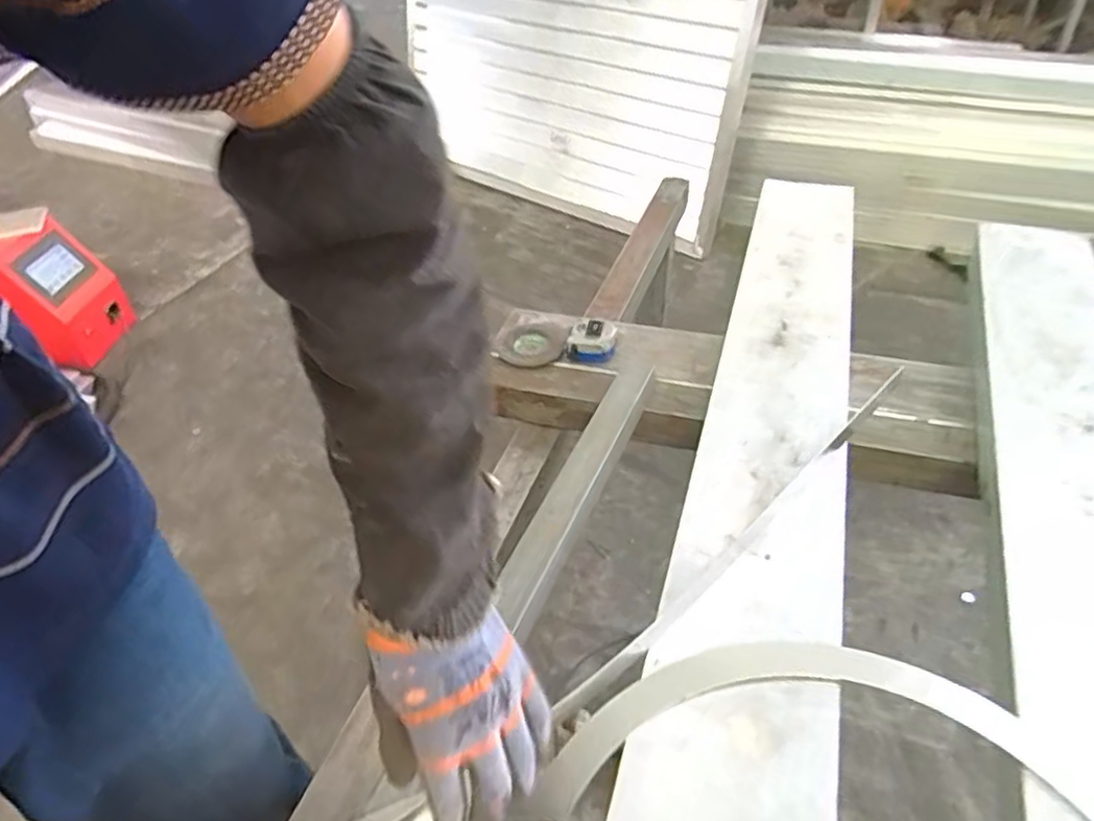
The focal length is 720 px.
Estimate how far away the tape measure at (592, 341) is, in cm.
99.6
